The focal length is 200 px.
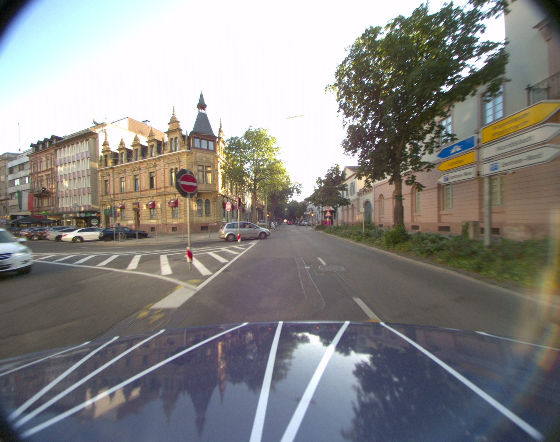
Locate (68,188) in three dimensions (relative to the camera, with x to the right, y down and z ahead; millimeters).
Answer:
(-36993, -6109, 34194)

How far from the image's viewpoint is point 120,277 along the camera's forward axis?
20.5 ft

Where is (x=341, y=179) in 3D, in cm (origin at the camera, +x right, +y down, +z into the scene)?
(689, -494, 2233)

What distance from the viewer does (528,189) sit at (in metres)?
8.74

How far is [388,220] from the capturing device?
21.6 meters

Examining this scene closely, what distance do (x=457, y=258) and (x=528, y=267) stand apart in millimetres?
1788

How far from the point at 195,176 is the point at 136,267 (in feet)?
58.6

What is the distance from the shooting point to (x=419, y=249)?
868cm

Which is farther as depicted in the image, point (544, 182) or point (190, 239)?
point (190, 239)

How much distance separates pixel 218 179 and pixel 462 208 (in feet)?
70.1

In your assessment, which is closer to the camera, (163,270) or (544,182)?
(163,270)

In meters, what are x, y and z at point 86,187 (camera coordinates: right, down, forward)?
(-30.74, -5.64, 31.14)

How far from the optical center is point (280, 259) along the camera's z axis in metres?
8.43

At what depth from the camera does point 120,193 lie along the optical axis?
29.1 m

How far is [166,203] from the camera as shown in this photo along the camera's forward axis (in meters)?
25.2

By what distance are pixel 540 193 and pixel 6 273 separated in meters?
19.5

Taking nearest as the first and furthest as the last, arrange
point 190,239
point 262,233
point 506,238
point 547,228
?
point 547,228, point 506,238, point 262,233, point 190,239

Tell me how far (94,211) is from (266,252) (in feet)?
120

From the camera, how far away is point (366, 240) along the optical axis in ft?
42.0

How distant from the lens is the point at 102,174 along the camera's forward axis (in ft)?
99.2

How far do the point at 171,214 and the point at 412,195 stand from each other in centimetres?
2664

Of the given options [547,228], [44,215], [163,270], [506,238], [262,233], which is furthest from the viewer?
[44,215]
